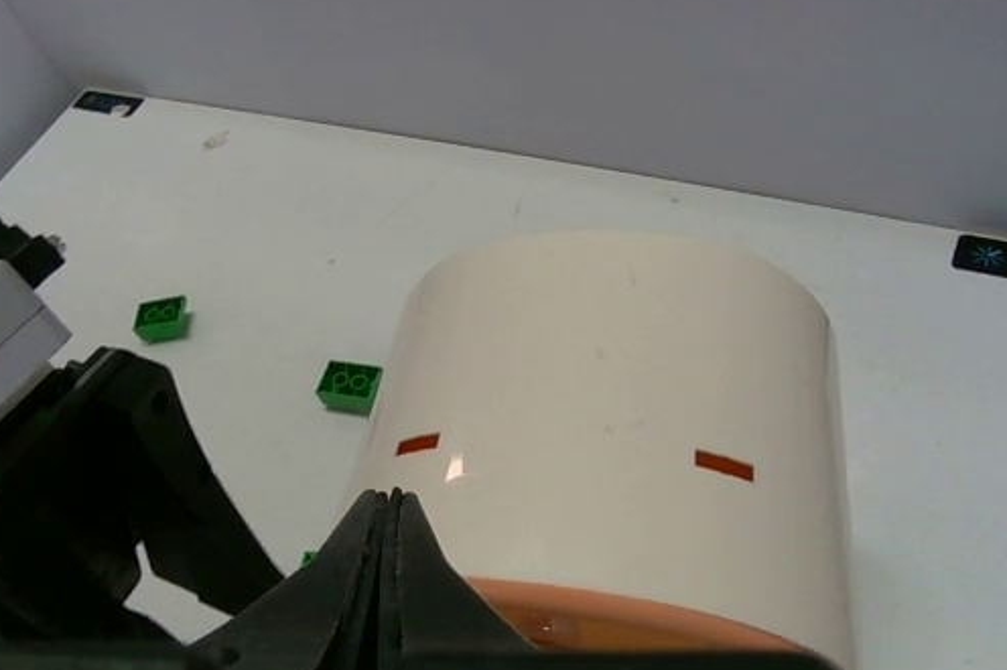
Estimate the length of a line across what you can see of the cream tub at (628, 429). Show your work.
Real span ≈ 19.2 cm
Opposite edges: (373, 416), (842, 463)
Span in the image = √((842 − 373)² + (463 − 416)²) = 471 px
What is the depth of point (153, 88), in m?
0.945
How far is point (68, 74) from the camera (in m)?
1.015
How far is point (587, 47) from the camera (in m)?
0.612
